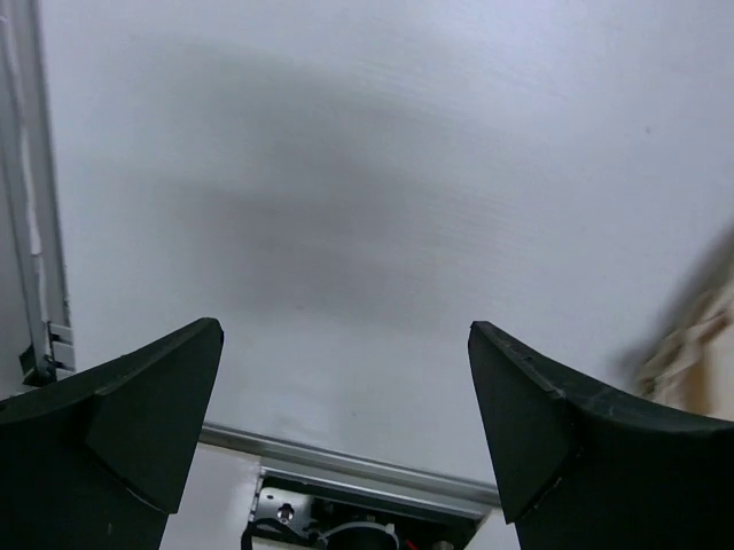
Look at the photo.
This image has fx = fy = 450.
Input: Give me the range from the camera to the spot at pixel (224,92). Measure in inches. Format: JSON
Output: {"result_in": 9.0}
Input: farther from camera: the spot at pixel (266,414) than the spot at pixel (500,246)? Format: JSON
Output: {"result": true}
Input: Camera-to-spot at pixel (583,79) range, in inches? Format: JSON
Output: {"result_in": 8.4}
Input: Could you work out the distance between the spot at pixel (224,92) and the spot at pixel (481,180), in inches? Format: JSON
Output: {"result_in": 5.6}
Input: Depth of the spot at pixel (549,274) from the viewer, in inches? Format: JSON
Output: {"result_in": 10.7}
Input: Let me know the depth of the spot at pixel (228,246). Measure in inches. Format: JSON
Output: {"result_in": 10.9}
